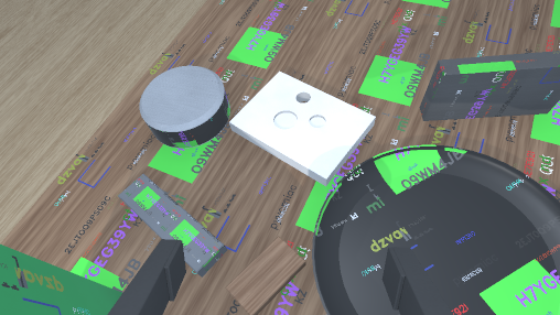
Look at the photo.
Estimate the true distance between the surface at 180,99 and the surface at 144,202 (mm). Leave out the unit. 103
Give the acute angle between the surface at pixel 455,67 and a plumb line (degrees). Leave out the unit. 88
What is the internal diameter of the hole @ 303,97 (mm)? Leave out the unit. 15
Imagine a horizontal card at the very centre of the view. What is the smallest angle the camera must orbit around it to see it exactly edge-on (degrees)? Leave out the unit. 56
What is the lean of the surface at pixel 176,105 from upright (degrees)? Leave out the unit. 90
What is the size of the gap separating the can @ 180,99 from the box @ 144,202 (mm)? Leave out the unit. 40
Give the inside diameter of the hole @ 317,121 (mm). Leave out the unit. 16
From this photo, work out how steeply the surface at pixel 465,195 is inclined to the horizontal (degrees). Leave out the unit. 0
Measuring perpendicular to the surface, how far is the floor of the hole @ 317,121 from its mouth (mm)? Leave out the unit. 3
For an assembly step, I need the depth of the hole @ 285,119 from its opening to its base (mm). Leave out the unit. 3
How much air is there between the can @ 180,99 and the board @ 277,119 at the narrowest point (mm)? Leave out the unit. 6
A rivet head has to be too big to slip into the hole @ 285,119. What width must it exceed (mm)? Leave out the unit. 23
